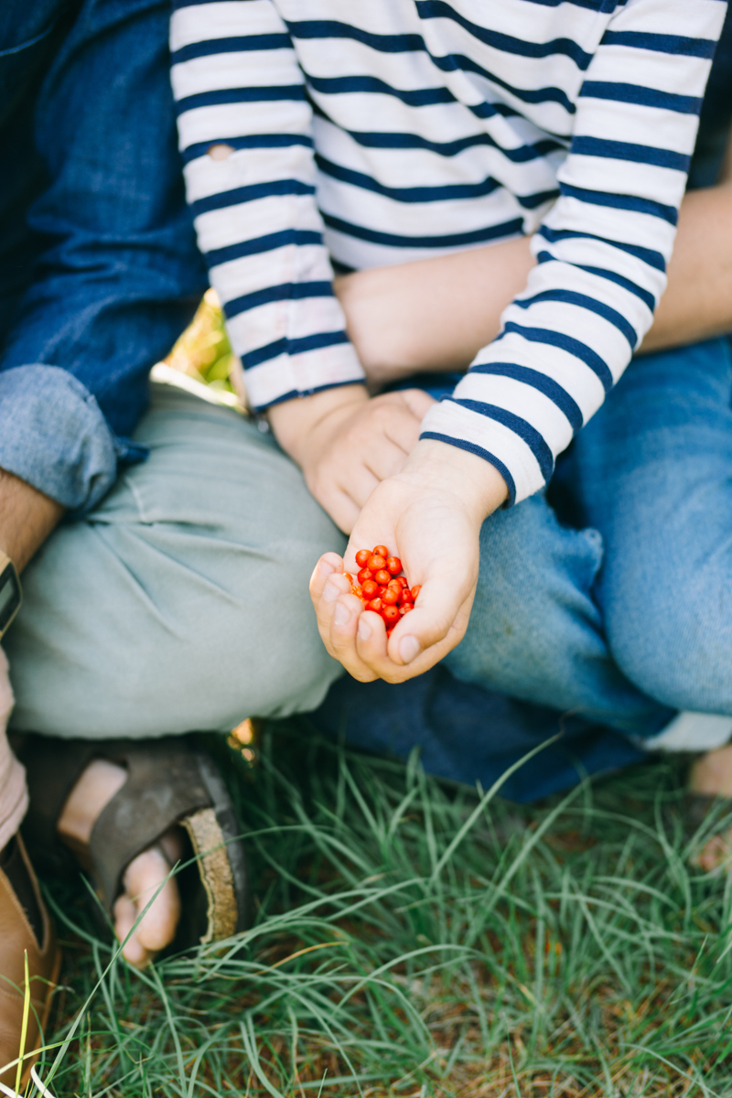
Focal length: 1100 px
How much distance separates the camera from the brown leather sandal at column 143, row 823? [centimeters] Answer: Roughly 56.1 cm.
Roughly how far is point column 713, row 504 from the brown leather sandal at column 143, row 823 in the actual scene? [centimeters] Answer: Around 34.3 cm.
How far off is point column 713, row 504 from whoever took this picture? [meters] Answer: Its depth is about 0.590 m.
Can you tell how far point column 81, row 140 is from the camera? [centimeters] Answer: 60.0 cm or so.
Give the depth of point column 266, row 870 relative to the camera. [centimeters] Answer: It's about 62.8 cm away.
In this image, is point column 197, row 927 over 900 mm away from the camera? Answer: no
